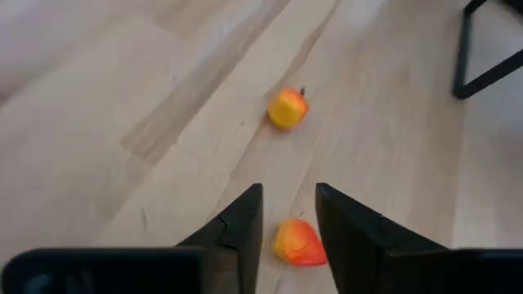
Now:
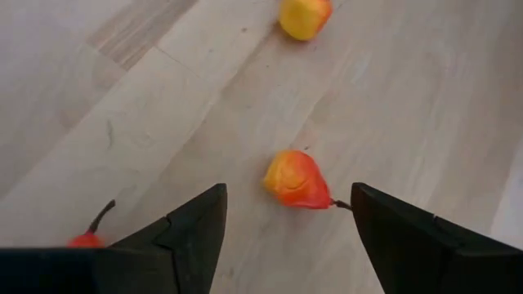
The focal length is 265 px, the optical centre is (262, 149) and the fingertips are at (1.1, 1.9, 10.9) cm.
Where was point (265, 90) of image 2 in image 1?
[263, 170]
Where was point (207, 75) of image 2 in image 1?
[218, 162]
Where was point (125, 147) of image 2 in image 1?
[157, 230]
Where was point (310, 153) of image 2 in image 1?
[306, 218]
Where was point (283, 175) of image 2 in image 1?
[289, 241]
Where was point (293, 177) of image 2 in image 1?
[297, 242]
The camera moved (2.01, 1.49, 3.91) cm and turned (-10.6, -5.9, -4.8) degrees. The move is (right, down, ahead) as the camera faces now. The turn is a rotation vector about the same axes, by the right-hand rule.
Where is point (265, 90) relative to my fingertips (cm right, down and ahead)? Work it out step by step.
In image 1: (263, 170)
Lens distortion: small
Corrected for the turn = (263, 170) rotated by (10.6, 5.9, 4.8) degrees = (291, 122)
Disparity in y = 122 - 90 = 32 px
Pixels from centre = 122 - 149 = -27 px
Depth = (focal length × move down - pixels from centre × move ahead) / disparity = (265 × 1.49 - (-27) × 3.91) / 32 = (394.85 - (-105.57)) / 32 = 500.42 / 32 = 15.6 cm
Right of the camera = (x - centre x) × depth / focal length = (265 - 262) × 15.6 / 265 = 0.2 cm
Down from the camera = (y - centre y) × depth / focal length = (90 - 149) × 15.6 / 265 = -3.5 cm
From the fingertips = (right, down, depth) - fingertips = (0.2, -3.5, 15.6) - (1.1, 1.9, 10.9) = (-0.9, -5.4, 4.7) cm
Is that point where the fingertips would close? no
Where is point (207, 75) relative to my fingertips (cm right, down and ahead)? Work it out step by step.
In image 1: (218, 162)
Lens distortion: small
Corrected for the turn = (218, 162) rotated by (10.6, 5.9, 4.8) degrees = (247, 110)
Disparity in x = 247 - 207 = 40 px
Pixels from centre = 247 - 262 = -15 px
Depth = (focal length × move right - pixels from centre × move ahead) / disparity = (265 × 2.01 - (-15) × 3.91) / 40 = (532.65 - (-58.65)) / 40 = 591.3 / 40 = 14.8 cm
Right of the camera = (x - centre x) × depth / focal length = (207 - 262) × 14.8 / 265 = -3.1 cm
Down from the camera = (y - centre y) × depth / focal length = (75 - 149) × 14.8 / 265 = -4.1 cm
From the fingertips = (right, down, depth) - fingertips = (-3.1, -4.1, 14.8) - (1.1, 1.9, 10.9) = (-4.2, -6.0, 3.9) cm
Is that point where the fingertips would close? no
